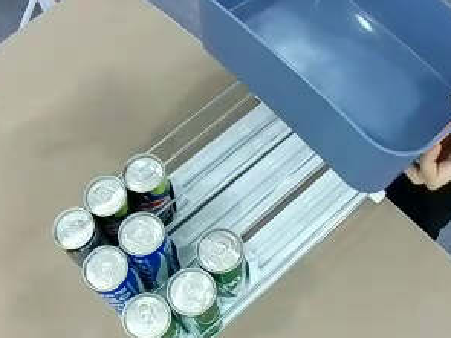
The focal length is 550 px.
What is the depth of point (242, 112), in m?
0.806
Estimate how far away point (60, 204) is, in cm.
77.4
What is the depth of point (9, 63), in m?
0.883
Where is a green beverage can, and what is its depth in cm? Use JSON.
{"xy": [222, 260], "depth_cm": 57.8}
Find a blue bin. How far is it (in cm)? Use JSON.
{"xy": [338, 39], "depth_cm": 57.7}
